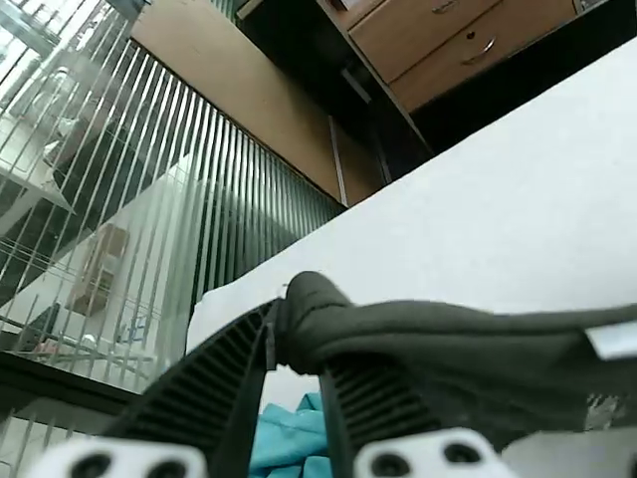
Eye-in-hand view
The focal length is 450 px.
Ranking point (629, 217) and point (623, 50) by depth, the farther comes out as point (623, 50).
In the real scene, the teal shirt seen at (294, 442) and point (513, 174) are separated by 35.3 centimetres, point to point.
When the teal shirt seen at (294, 442) and point (187, 385) are compared by camera distance, the farther is the teal shirt seen at (294, 442).
Point (635, 224) and point (513, 174) differ in depth, and the closer of them is point (635, 224).
The 3D distance between point (623, 50) and point (635, 224) comes to 21.7 centimetres.
From point (633, 99) to point (629, 217) it is 13.6 centimetres.
